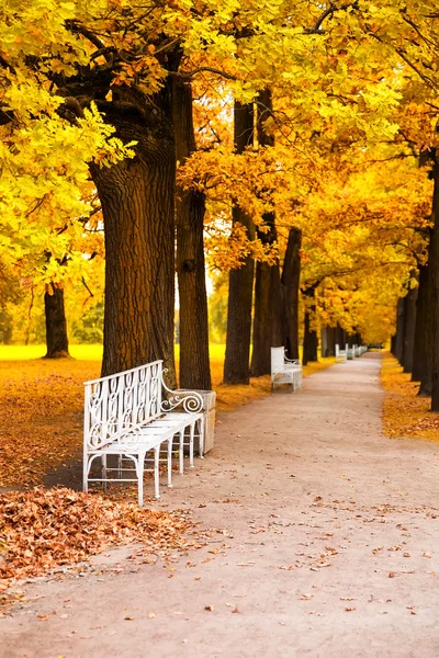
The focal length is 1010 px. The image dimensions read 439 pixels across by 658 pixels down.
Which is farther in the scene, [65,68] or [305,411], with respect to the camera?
[305,411]

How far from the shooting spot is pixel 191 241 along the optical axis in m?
18.8

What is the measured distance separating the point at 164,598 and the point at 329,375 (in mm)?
34016

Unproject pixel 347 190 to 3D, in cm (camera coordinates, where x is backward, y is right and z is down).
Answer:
(-2711, 343, -373)

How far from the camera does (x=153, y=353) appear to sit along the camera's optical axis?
42.8 ft

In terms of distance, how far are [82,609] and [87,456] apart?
385 centimetres

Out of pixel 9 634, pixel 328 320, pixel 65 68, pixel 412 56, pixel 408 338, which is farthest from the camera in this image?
pixel 328 320

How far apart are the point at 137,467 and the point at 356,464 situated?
4378 millimetres

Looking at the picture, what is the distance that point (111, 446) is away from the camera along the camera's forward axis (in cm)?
1005

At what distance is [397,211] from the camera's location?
1032 inches

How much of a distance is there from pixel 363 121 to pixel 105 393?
4.22 metres

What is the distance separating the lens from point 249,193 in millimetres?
20531

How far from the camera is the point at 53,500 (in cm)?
878

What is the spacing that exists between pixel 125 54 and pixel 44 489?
205 inches

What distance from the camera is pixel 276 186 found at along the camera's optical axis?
21312mm

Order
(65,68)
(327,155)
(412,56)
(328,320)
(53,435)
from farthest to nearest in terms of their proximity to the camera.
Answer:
(328,320), (327,155), (53,435), (412,56), (65,68)

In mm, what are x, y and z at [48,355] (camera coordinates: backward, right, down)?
(-39281, -6637, 1046)

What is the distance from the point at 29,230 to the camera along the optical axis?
7.80m

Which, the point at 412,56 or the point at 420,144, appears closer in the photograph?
the point at 412,56

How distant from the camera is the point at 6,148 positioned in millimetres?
7965

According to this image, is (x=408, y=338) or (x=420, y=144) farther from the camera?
(x=408, y=338)

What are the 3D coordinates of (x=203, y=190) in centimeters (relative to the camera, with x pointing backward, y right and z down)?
(-1884, -30, -259)

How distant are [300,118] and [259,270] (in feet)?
58.9
